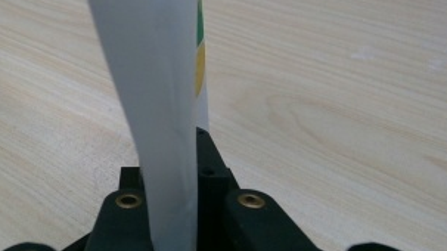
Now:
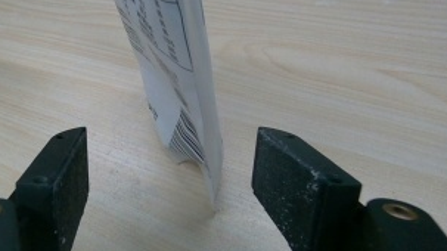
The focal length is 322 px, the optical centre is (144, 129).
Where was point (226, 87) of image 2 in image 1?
[242, 151]
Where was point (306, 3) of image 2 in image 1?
[340, 53]
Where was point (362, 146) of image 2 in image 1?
out of view
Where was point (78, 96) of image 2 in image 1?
[57, 133]
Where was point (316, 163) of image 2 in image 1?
on the gripper
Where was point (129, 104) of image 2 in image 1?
[119, 154]
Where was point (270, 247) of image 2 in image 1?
out of view
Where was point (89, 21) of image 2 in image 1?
[84, 33]
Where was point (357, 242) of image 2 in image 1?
on the gripper
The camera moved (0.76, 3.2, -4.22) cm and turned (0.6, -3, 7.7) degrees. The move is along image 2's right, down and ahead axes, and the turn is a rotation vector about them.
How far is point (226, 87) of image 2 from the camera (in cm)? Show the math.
Match in image 1: (242, 151)
Lens distortion: small
Corrected for the turn = (242, 151) rotated by (-0.6, 3, -7.7) degrees = (263, 140)
Disparity in y = 140 - 87 = 53 px
Pixels from centre = 140 - 129 = 11 px
Depth = (focal length × move down - pixels from centre × move ahead) / disparity = (322 × 3.2 - 11 × (-4.22)) / 53 = (1030.4 - (-46.42)) / 53 = 1076.82 / 53 = 20.3 cm
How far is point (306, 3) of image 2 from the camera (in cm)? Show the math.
Match in image 1: (340, 53)
Lens distortion: small
Corrected for the turn = (340, 53) rotated by (-0.6, 3, -7.7) degrees = (351, 27)
Disparity in x = 351 - 306 = 45 px
Pixels from centre = 351 - 144 = 207 px
Depth = (focal length × move right - pixels from centre × move ahead) / disparity = (322 × 0.76 - 207 × (-4.22)) / 45 = (244.72 - (-873.54)) / 45 = 1118.26 / 45 = 24.9 cm
